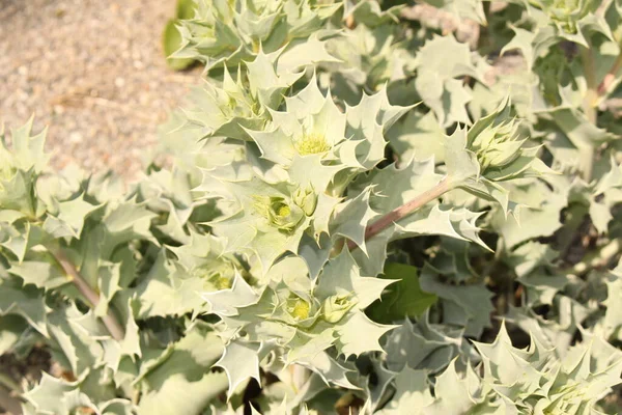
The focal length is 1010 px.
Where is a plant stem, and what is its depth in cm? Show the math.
Pixel: (588, 109)
Edge pixels: (588, 182), (590, 45)
Apparent size = √((590 − 588)² + (182 − 45)²) = 137 px
Actual size ≈ 10.5 cm
Distance from the camera = focal length × actual size / apparent size = 1010 × 10.5 / 137 = 77.4 cm
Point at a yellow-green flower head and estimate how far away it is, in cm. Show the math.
Pixel: (497, 145)
Edge pixels: (478, 160), (516, 132)
Apparent size = √((516 − 478)² + (160 − 132)²) = 47 px
Actual size ≈ 2.6 cm
Distance from the camera = focal length × actual size / apparent size = 1010 × 2.6 / 47 = 55.9 cm
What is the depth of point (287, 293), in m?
0.592
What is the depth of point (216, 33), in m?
0.640
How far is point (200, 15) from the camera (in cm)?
66.5
